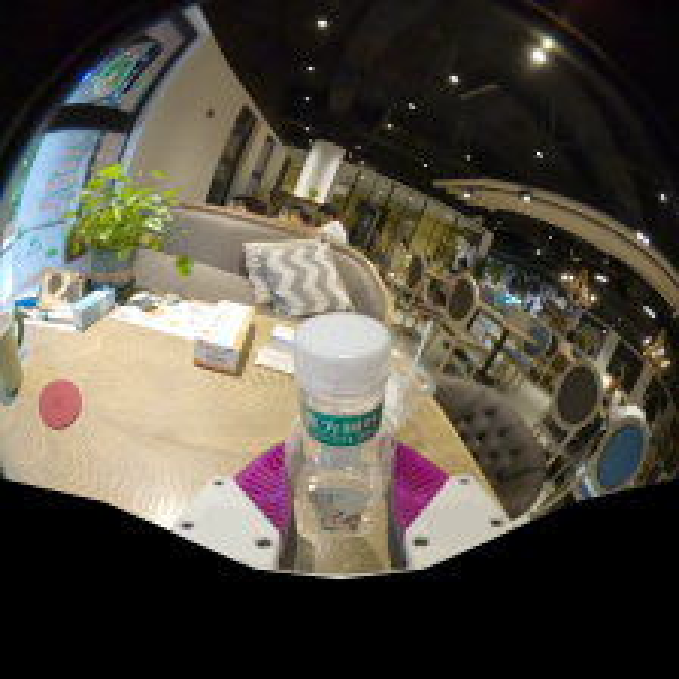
Say the depth of pixel [492, 198]. Answer: around 4.12 metres
Is there a light wooden worktop in view? (yes/no) Answer: yes
Give a pixel on a striped cushion, and its distance along the optical axis in m. Don't guess: give n/a if it isn't shown. Answer: [295, 280], 1.21 metres
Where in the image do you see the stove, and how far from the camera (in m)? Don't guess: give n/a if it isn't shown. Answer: n/a
how far is the grey sofa at [213, 259] from pixel [231, 165] in real life
Don't guess: give n/a if it isn't shown. Answer: around 3.32 metres
Does this frame include the small cardboard box? (yes/no) Answer: yes
